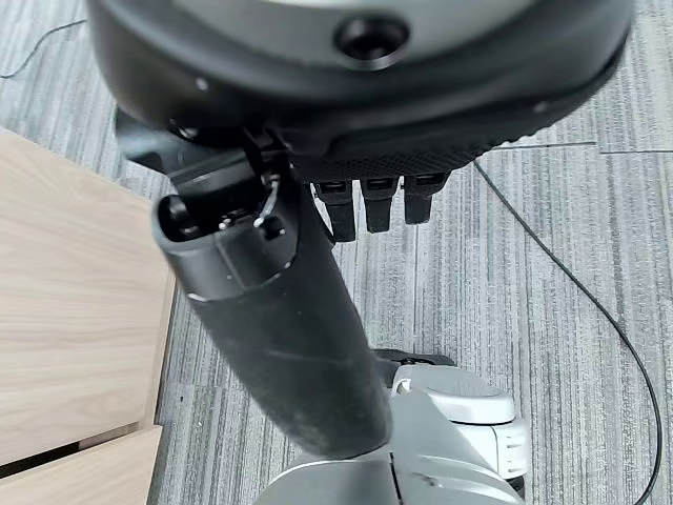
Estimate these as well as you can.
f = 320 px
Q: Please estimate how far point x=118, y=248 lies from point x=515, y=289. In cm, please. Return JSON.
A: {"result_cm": 71.5}
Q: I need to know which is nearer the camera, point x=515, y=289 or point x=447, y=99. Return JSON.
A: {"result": "point x=447, y=99"}
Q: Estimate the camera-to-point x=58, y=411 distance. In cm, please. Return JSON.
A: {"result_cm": 46.8}
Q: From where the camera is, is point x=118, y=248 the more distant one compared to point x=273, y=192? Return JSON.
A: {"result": true}
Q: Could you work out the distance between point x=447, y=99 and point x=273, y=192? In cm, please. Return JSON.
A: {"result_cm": 3.6}
